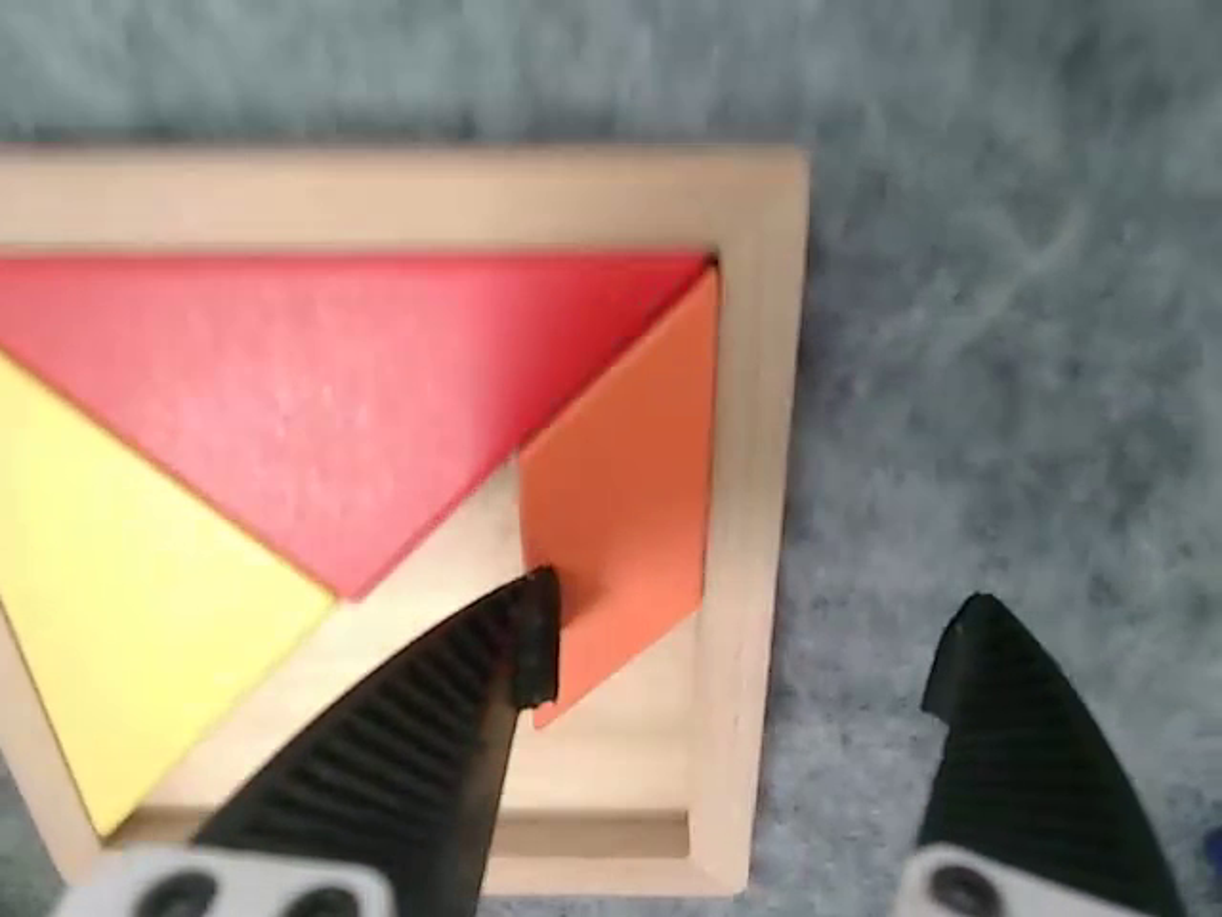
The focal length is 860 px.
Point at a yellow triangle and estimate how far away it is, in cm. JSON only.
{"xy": [134, 595], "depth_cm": 12.9}
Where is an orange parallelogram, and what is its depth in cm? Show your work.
Location: (631, 461)
Opposite edges: (520, 495), (709, 504)
Size in pixels = √((709 - 520)² + (504 - 495)²) = 189 px
Real size ≈ 2.6 cm
Distance = focal length × real size / size in pixels = 860 × 2.6 / 189 = 11.8 cm
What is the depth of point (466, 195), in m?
0.100
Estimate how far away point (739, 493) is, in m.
0.117
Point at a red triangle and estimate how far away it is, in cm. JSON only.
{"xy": [346, 383], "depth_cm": 11.2}
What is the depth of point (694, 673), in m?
0.135
